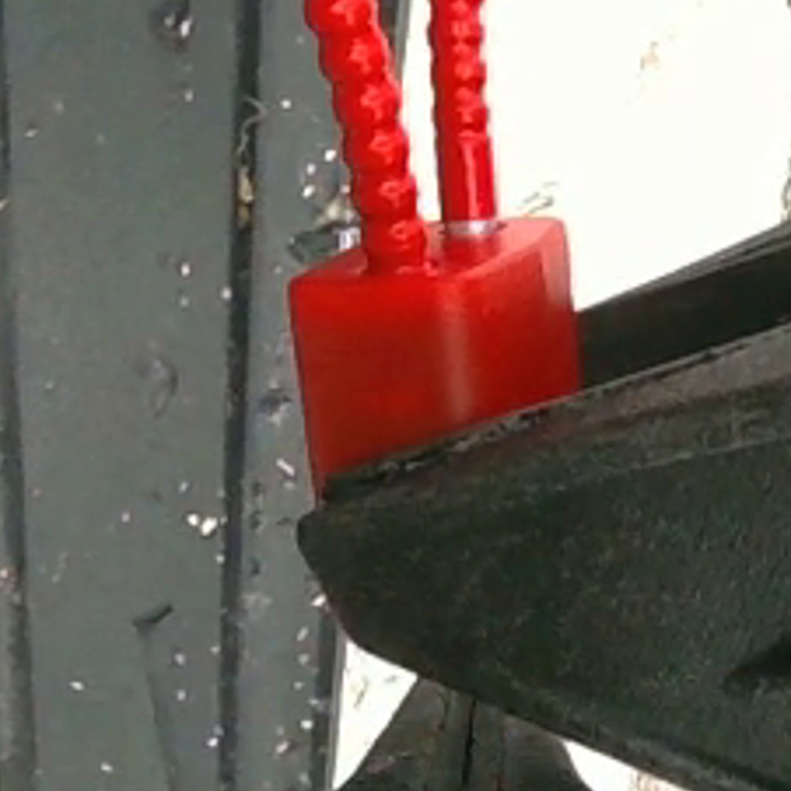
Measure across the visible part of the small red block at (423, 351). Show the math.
Real size ≈ 2.4 cm
Edge pixels: (300, 376), (571, 322)
Apparent size = sqrt((571 - 300)^2 + (376 - 322)^2) = 276 px
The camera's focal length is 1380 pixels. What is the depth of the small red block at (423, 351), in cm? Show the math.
Distance = focal length * real size / apparent size = 1380 * 2.4 / 276 = 12.0 cm
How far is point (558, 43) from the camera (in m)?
0.248
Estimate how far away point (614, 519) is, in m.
0.103
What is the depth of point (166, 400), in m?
0.266
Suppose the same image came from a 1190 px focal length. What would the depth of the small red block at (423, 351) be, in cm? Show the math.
Distance = focal length * real size / apparent size = 1190 * 2.4 / 276 = 10.3 cm
